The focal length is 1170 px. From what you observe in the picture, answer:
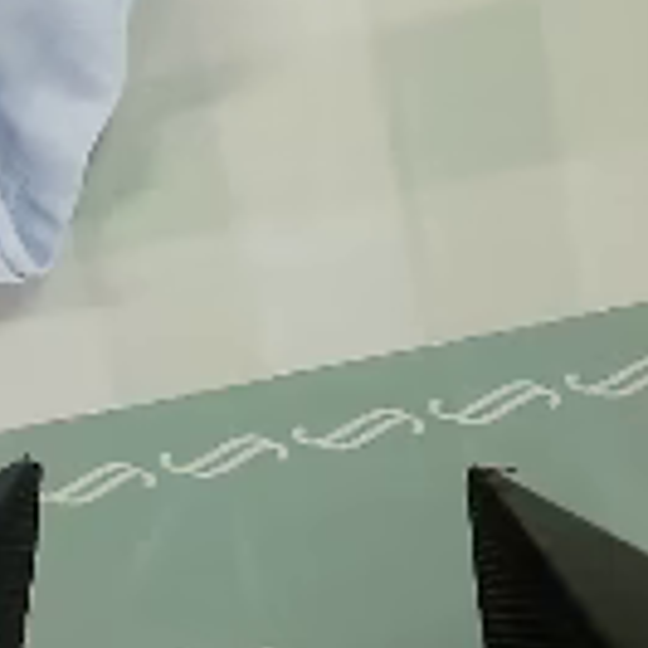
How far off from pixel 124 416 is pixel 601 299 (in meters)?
0.12

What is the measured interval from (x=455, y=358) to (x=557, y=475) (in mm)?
41

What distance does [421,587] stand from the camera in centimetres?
30.7

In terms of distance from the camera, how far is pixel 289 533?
0.30 metres

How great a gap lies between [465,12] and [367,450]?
109 millimetres

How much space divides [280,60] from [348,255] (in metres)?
0.05

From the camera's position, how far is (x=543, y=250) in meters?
0.28

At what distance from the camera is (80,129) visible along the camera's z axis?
0.27m

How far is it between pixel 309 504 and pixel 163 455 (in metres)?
0.04

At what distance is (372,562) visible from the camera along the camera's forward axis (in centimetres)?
30.5

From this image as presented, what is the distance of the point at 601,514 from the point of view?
0.30 metres

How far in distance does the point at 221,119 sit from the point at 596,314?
0.336 feet

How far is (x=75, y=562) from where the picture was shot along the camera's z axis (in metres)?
0.30

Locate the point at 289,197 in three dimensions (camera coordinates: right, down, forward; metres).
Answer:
(-0.008, -0.030, 0.279)

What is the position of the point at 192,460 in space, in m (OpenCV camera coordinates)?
(-0.033, 0.035, 0.295)

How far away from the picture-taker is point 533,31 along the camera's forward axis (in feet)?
0.89

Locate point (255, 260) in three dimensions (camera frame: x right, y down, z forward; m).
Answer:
(-0.016, -0.015, 0.282)

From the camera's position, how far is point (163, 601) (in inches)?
12.04
